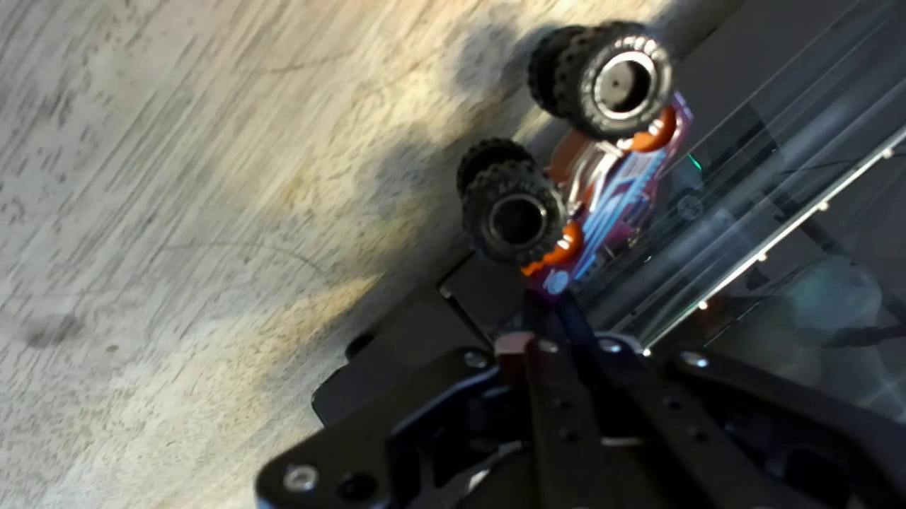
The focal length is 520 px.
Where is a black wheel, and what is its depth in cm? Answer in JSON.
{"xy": [514, 211], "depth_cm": 13.8}
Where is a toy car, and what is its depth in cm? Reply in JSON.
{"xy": [555, 218], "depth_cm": 14.0}
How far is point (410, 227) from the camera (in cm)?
20.0
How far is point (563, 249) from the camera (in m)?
0.152
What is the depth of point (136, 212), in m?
0.126
